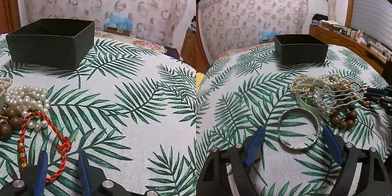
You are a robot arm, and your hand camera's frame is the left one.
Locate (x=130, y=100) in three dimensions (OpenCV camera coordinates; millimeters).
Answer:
(43, 3, 193)

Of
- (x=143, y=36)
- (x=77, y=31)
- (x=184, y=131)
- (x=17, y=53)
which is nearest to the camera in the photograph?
(x=184, y=131)

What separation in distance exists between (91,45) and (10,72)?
17.0 centimetres

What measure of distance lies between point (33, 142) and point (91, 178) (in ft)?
0.251

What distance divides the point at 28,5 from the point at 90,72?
233.6cm

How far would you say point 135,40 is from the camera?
129.6 centimetres

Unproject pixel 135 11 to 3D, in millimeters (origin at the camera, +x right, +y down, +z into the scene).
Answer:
(580, -1188, 1756)

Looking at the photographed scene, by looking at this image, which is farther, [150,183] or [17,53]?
[17,53]

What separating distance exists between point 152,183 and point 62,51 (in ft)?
0.666

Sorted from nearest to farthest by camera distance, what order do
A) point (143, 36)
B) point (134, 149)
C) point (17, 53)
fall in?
point (134, 149) < point (17, 53) < point (143, 36)

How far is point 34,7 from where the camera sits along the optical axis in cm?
182.7

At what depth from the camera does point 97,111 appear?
171mm

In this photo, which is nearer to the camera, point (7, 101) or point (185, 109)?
point (7, 101)

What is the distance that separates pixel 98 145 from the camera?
0.138m

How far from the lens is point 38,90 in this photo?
17.4cm

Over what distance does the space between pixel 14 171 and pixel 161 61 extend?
339 millimetres

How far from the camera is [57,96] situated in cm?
18.1

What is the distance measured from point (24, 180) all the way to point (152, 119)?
6.12 inches

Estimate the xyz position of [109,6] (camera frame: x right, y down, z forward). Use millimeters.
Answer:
(230, -1269, 1776)

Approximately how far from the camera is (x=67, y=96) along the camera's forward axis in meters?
0.183

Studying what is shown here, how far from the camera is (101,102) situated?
18.3cm

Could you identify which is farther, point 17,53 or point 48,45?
point 17,53

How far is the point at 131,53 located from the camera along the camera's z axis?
1.029ft
